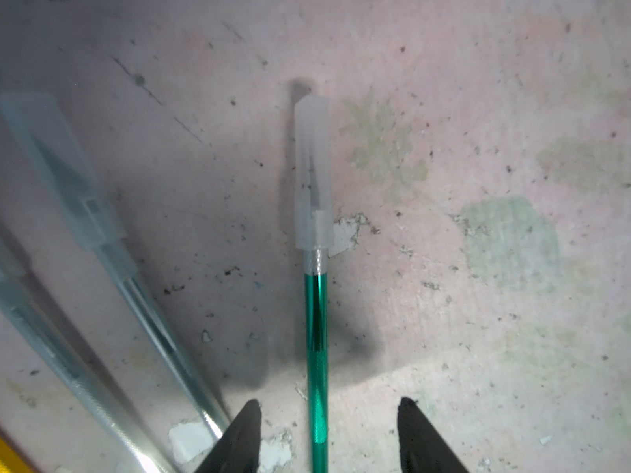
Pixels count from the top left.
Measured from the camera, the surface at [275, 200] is 8.7 cm away.
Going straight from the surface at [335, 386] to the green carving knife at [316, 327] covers 2.6 cm.
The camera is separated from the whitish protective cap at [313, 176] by 8.4 cm.
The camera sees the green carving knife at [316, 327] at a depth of 9.3 cm.
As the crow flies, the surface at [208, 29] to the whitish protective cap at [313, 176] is 4.6 cm.
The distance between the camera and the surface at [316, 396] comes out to 9.8 cm.
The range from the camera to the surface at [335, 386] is 10.0 cm.
